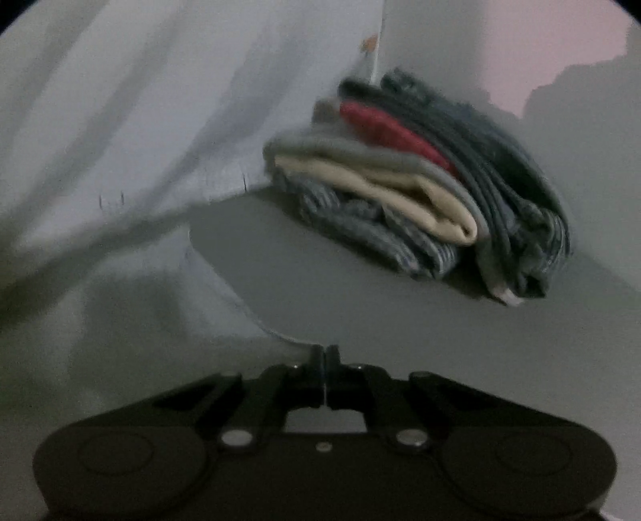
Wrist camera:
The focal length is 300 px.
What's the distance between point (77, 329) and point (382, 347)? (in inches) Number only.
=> 9.6
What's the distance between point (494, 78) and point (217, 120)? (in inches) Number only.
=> 16.2
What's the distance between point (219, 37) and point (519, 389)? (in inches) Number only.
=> 16.9
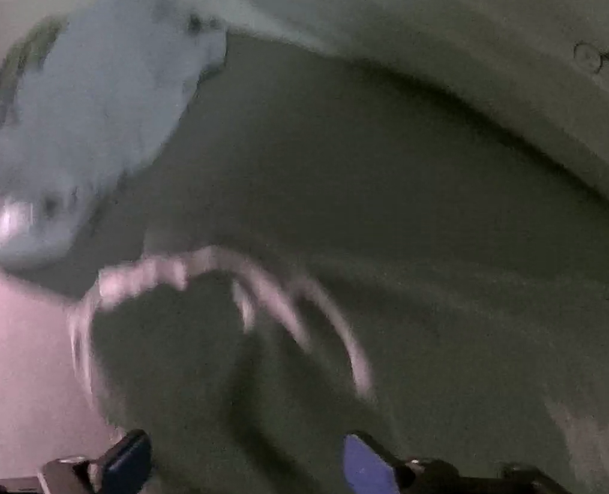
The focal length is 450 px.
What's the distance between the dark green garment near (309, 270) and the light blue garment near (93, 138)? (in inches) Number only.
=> 9.4
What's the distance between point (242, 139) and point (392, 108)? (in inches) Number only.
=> 6.9
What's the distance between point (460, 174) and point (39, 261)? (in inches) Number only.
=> 14.3
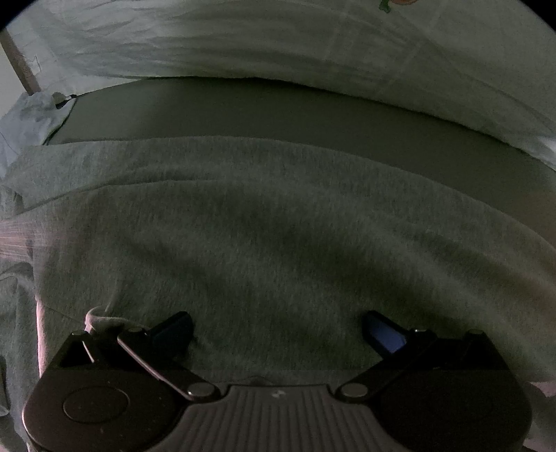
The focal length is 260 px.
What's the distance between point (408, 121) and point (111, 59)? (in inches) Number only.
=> 17.4
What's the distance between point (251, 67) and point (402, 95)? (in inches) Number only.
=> 7.0
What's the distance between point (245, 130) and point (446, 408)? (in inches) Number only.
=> 9.9
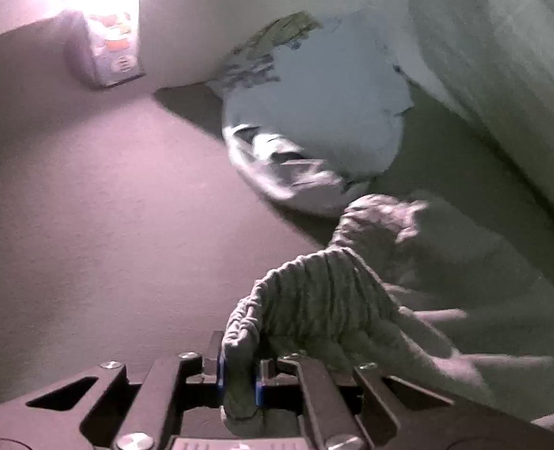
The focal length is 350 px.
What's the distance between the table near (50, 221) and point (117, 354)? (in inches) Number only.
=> 5.0
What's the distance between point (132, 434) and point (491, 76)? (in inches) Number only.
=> 23.7
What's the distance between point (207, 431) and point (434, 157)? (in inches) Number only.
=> 15.9
